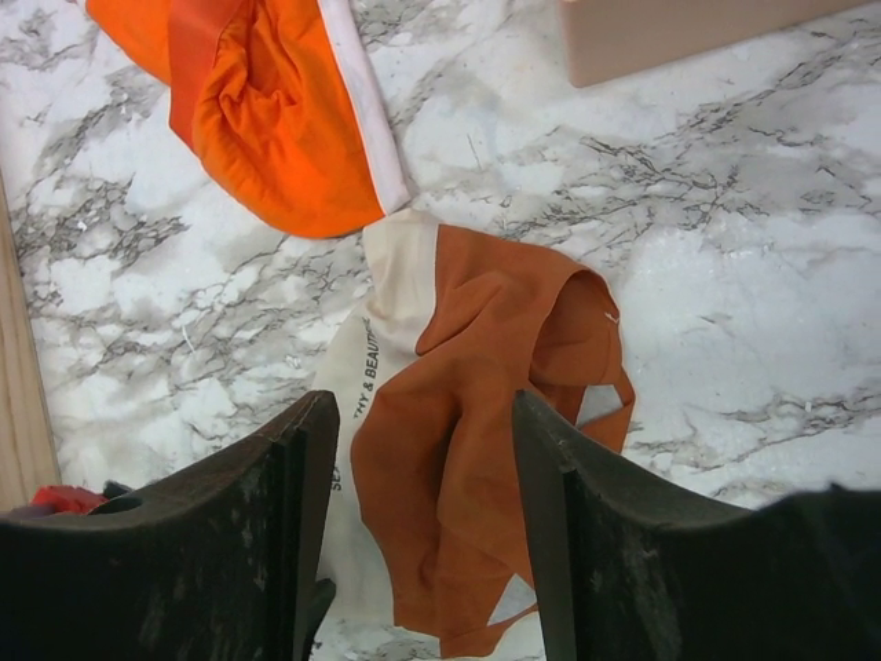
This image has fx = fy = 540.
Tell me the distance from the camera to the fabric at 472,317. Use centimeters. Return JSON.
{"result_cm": 25.4}
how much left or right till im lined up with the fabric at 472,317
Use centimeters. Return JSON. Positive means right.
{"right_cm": 1.9}
